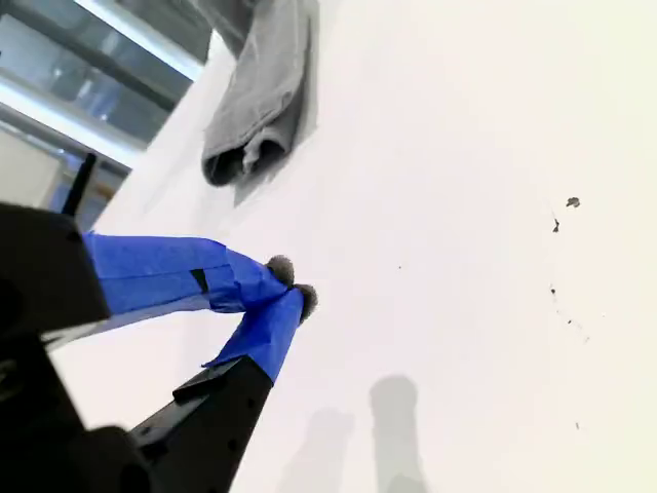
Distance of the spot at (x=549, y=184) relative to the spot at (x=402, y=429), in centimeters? 9.8
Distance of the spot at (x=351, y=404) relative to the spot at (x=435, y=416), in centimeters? 4.2
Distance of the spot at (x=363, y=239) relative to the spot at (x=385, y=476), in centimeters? 10.5
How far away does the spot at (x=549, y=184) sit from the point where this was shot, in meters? 0.158
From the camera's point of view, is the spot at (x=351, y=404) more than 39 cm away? No.
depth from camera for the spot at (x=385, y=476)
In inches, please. 6.3
